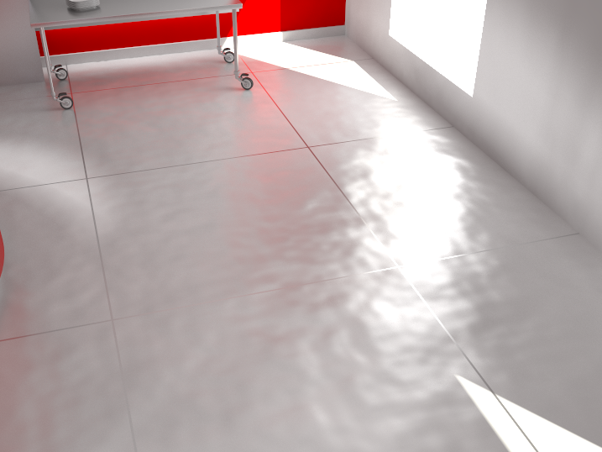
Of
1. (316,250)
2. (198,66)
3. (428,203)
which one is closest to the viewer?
(316,250)

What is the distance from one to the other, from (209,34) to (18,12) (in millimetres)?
1685

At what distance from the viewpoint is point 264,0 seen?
268 inches

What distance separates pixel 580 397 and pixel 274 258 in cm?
167

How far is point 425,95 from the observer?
581 centimetres

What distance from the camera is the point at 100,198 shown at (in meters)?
4.54

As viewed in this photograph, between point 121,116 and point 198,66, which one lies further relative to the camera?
point 198,66

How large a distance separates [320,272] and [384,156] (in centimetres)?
142

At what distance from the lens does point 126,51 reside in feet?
21.7

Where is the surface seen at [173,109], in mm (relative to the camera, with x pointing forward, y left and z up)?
(5701, 977, 887)

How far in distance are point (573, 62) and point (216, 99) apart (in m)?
2.77

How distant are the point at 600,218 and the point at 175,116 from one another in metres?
3.07

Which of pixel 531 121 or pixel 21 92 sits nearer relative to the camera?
pixel 531 121

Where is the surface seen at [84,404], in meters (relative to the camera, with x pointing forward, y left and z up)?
(3.08, 0.91, -0.75)

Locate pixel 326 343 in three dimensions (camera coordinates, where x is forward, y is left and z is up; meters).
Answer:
(3.43, -0.12, -0.54)

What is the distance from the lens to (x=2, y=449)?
113 inches

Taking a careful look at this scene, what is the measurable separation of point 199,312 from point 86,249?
2.89 ft

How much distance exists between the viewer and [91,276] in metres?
3.85

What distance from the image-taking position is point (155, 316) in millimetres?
3581

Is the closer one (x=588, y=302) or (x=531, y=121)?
(x=588, y=302)

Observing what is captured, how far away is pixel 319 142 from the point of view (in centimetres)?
523

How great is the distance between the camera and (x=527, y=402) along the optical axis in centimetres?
313

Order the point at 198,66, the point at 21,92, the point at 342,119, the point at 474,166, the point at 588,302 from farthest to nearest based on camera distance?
the point at 198,66 > the point at 21,92 > the point at 342,119 > the point at 474,166 > the point at 588,302
